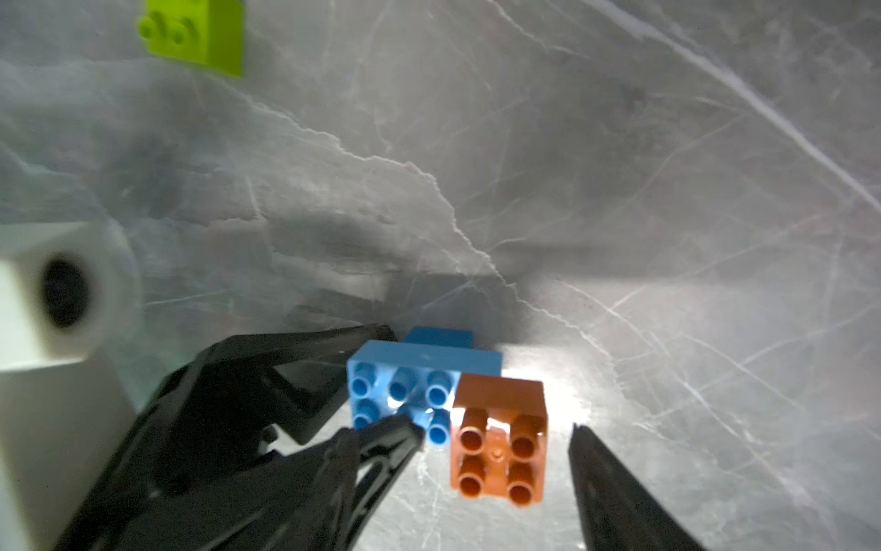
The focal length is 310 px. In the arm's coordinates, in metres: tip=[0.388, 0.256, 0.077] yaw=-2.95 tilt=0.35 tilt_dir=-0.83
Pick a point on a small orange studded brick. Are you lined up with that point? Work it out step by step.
Small orange studded brick: at (498, 439)
Where the gripper would land: (460, 429)
Offset right in the picture ≈ 0.012 m
Offset up in the picture ≈ -0.003 m
Picture right, in the arm's axes = (cos(yaw), sin(yaw)) = (cos(-2.95), sin(-2.95)) = (-0.982, -0.190)
Picture up, in the arm's axes = (-sin(yaw), cos(yaw)) = (0.190, -0.982)
Move = offset right · picture right + offset up · picture up = 0.012 · (-0.982, -0.190) + (-0.003) · (0.190, -0.982) = (-0.012, 0.001) m
Target = tip + move = (0.388, 0.256) + (-0.012, 0.001) = (0.376, 0.257) m
Distance to move = √((-0.012)² + 0.001²) = 0.012 m
Lined up (within 0.02 m)? 0.012 < 0.02, so yes
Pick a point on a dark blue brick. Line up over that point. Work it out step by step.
Dark blue brick: at (439, 336)
Where the gripper would land: (460, 429)
Offset right in the picture ≈ -0.021 m
Offset up in the picture ≈ 0.009 m
Picture right, in the arm's axes = (cos(yaw), sin(yaw)) = (cos(-2.95), sin(-2.95)) = (-0.982, -0.190)
Picture up, in the arm's axes = (-sin(yaw), cos(yaw)) = (0.190, -0.982)
Move = offset right · picture right + offset up · picture up = -0.021 · (-0.982, -0.190) + 0.009 · (0.190, -0.982) = (0.022, -0.005) m
Target = tip + move = (0.388, 0.256) + (0.022, -0.005) = (0.410, 0.251) m
Distance to move = √(0.022² + (-0.005)²) = 0.023 m
Lined up already (within 0.02 m)? 0.023 ≥ 0.02, so no
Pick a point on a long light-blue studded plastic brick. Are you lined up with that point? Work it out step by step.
Long light-blue studded plastic brick: at (420, 362)
Where the gripper would land: (460, 429)
Offset right in the picture ≈ -0.020 m
Offset up in the picture ≈ 0.011 m
Picture right, in the arm's axes = (cos(yaw), sin(yaw)) = (cos(-2.95), sin(-2.95)) = (-0.982, -0.190)
Picture up, in the arm's axes = (-sin(yaw), cos(yaw)) = (0.190, -0.982)
Move = offset right · picture right + offset up · picture up = -0.020 · (-0.982, -0.190) + 0.011 · (0.190, -0.982) = (0.022, -0.007) m
Target = tip + move = (0.388, 0.256) + (0.022, -0.007) = (0.410, 0.249) m
Distance to move = √(0.022² + (-0.007)²) = 0.023 m
Lined up (within 0.02 m)? 0.023 ≥ 0.02, so no
